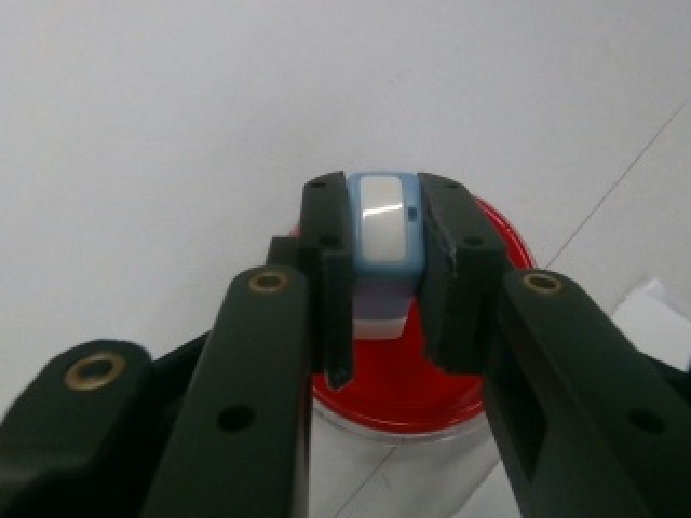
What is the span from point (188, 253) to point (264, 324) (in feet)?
0.328

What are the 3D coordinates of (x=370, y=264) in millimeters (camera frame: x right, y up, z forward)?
(5, -1, 99)

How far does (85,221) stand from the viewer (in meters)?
0.167

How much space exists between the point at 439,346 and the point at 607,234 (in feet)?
0.303

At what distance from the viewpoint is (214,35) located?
19.6cm

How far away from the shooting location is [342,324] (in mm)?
88

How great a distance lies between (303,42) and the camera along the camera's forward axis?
0.190 metres

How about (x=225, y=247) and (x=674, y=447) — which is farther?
(x=225, y=247)

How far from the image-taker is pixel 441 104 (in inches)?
6.84

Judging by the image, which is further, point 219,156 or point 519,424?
point 219,156

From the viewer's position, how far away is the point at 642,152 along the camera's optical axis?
6.29 inches

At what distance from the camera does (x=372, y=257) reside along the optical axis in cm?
10.0

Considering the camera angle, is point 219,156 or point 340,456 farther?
point 219,156

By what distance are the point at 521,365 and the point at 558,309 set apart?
11 millimetres

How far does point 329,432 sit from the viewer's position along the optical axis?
0.134 meters

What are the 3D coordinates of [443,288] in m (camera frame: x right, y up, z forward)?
(0.018, -0.005, 0.088)

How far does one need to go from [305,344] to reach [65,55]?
19.9 centimetres

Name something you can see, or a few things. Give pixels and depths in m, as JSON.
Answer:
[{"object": "small blue stamp", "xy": [383, 227], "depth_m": 0.102}]
